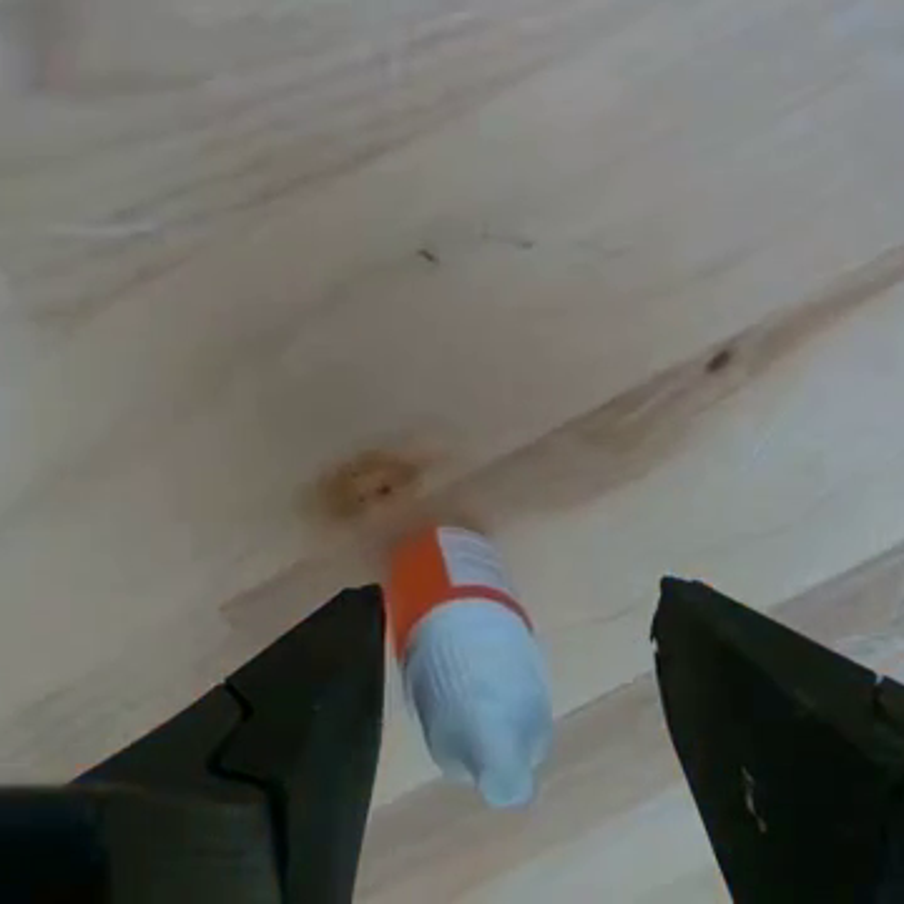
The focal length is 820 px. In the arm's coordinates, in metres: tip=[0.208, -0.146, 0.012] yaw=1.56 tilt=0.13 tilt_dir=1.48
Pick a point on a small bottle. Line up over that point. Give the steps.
Small bottle: pixel (465, 676)
Spot straight below the gripper: (514, 601)
Error right in the image: about -0.009 m
Error up in the image: about 0.001 m
Image right, in the arm's axes = (cos(yaw), sin(yaw)) = (cos(1.56), sin(1.56)) = (0.011, 1.000)
Image up, in the arm's axes = (-sin(yaw), cos(yaw)) = (-1.000, 0.011)
Move = error right * image right + error up * image up = -0.009 * (0.011, 1.000) + 0.001 * (-1.000, 0.011) = (-0.001, -0.009) m
Goal = tip + move = (0.208, -0.146) + (-0.001, -0.009) = (0.207, -0.155) m
Length of the move = sqrt((-0.001)^2 + (-0.009)^2) = 0.009 m
Lined up before moving (within 0.02 m)? 0.009 < 0.02, so yes
